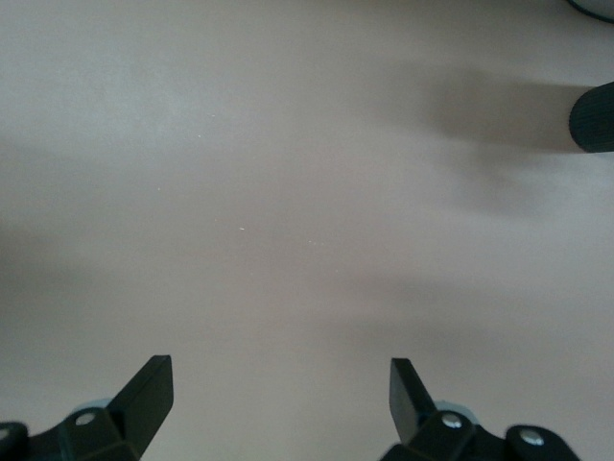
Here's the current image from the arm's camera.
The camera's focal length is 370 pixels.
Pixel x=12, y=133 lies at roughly 512 mm from the camera.
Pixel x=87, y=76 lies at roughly 506 mm from the camera.
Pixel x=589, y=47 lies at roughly 533 mm from the camera.
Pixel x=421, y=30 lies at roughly 518 mm from the camera.
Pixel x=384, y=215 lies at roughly 553 mm from the camera.
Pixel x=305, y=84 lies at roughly 521 mm from the camera.
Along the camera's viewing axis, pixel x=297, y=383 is 584 mm out.
